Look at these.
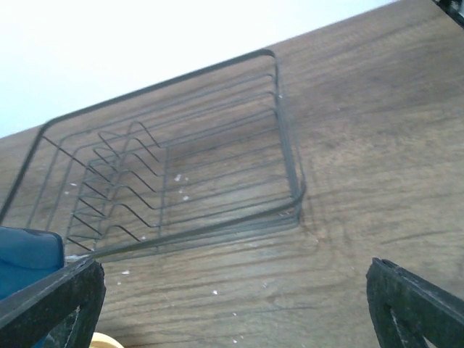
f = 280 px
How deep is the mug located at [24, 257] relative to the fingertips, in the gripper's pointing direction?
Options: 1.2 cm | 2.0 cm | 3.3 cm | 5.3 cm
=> 5.3 cm
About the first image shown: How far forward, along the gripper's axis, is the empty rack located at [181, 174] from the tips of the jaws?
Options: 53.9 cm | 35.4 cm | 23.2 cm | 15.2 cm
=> 35.4 cm
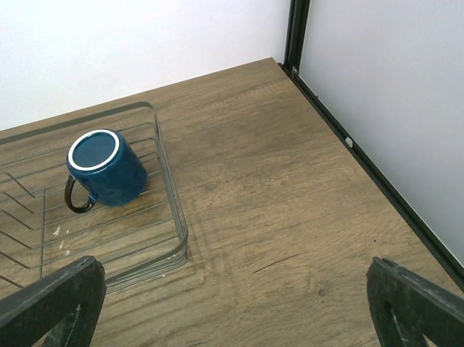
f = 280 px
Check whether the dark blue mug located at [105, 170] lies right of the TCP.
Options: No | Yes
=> No
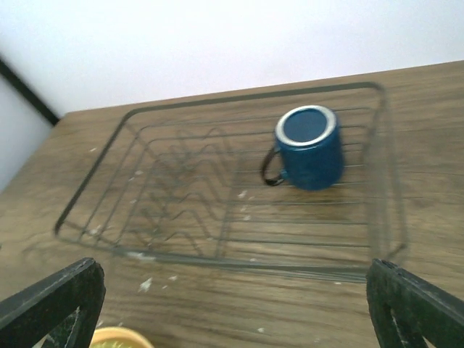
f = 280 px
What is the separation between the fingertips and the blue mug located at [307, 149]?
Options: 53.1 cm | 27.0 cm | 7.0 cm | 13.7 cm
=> 27.0 cm
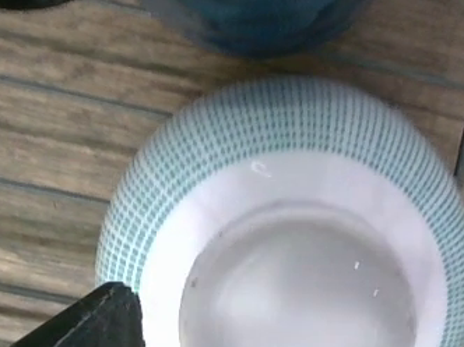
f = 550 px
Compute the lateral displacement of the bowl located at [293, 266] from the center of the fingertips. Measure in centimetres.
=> left: 0.5 cm
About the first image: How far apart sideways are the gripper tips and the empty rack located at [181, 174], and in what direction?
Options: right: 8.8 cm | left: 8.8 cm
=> left: 8.8 cm
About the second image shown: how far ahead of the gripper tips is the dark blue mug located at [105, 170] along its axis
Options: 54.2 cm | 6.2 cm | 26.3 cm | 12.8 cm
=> 26.3 cm
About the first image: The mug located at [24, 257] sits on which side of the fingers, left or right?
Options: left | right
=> left
